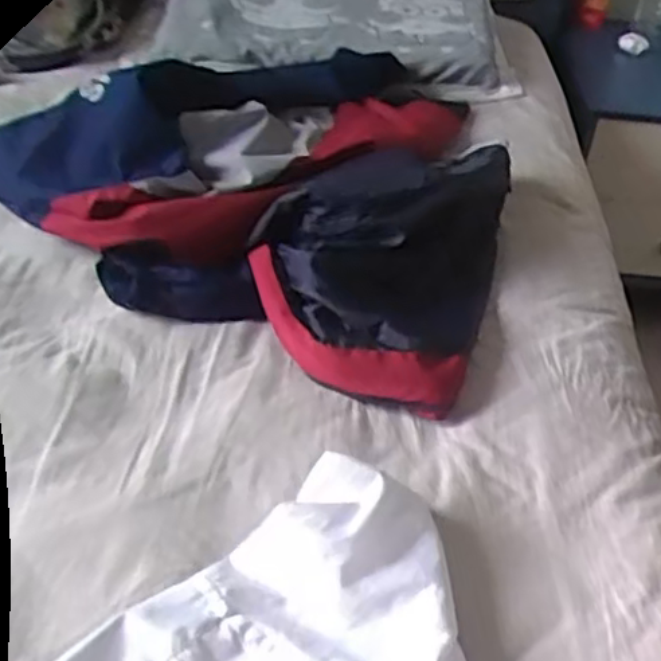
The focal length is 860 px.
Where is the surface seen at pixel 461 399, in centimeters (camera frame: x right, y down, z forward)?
(11.8, 6.2, 77.3)

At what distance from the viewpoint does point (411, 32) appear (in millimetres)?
1262

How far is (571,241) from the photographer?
100.7cm

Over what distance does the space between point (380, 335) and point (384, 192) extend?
164mm

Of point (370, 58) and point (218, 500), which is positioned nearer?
point (218, 500)

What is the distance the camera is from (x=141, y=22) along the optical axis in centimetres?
140.4

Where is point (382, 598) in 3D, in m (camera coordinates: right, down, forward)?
(0.035, 0.180, 0.587)

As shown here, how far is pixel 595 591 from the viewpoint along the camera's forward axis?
631mm

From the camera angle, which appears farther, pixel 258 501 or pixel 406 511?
pixel 258 501

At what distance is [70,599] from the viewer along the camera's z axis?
616 mm

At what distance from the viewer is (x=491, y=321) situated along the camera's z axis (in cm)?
87.6

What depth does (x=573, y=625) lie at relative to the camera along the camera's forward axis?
0.600m

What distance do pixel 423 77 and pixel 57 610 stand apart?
0.888 metres

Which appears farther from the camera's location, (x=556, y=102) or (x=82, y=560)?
(x=556, y=102)

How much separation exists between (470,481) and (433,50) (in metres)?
0.745

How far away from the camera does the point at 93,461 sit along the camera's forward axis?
714mm

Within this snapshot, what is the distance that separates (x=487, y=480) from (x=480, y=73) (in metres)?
0.732

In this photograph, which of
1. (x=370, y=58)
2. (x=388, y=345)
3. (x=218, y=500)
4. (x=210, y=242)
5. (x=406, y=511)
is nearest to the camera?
(x=406, y=511)

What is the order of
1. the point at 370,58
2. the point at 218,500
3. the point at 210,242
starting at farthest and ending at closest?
the point at 370,58, the point at 210,242, the point at 218,500

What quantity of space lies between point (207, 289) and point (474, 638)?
41.9cm

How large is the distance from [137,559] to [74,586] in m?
0.046

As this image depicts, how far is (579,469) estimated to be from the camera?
72.2cm

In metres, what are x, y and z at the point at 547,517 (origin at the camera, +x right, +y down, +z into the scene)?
(0.173, 0.149, 0.686)
